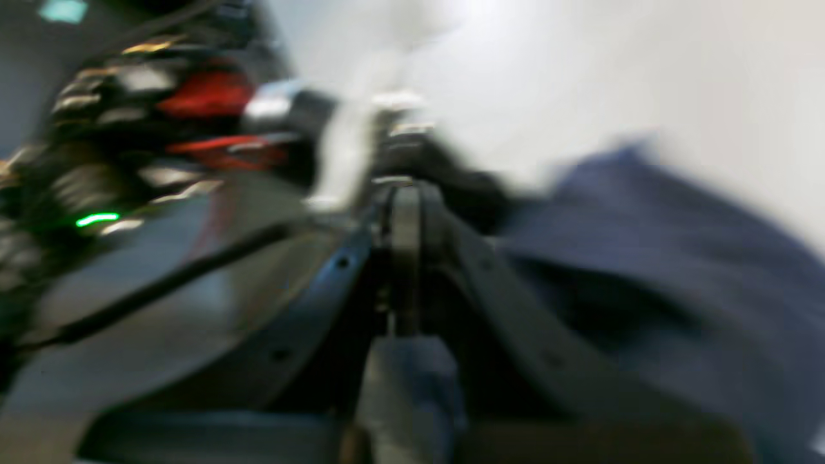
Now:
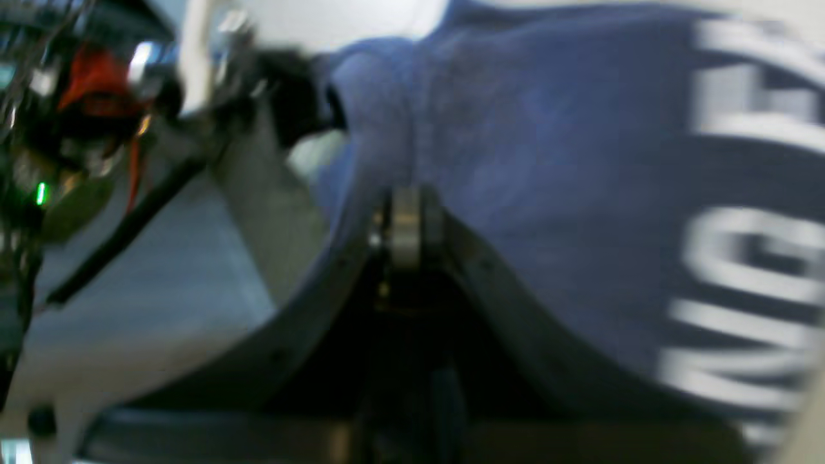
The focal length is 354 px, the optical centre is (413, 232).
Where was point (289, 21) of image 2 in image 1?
[376, 48]
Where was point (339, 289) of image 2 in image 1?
on the gripper
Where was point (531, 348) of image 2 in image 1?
on the gripper
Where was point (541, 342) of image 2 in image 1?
on the gripper
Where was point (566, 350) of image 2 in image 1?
on the gripper
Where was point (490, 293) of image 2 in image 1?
on the gripper
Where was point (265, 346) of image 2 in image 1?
on the gripper
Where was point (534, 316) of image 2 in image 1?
on the gripper
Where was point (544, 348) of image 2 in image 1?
on the gripper
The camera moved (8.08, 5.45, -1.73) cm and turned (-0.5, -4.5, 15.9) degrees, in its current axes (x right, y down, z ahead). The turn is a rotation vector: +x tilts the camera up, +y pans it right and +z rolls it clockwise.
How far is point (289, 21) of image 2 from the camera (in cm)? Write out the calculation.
In image 1: (376, 48)
Lens distortion: small
Without the rotation = (376, 48) rotated by (0.5, 4.5, -15.9) degrees = (354, 59)
Parallax in x = 354 - 289 = 65 px
Pixels from centre = 354 - 413 = -59 px
Depth = (focal length * move right - pixels from centre * move ahead) / parallax = (354 * 8.08 - (-59) * (-1.73)) / 65 = (2860.32 - 102.07) / 65 = 2758.25 / 65 = 42.4 cm
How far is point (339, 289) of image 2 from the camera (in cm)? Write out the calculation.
In image 1: it moves with the camera, so can't triangulate
Estimated depth ≈ 7.5 cm
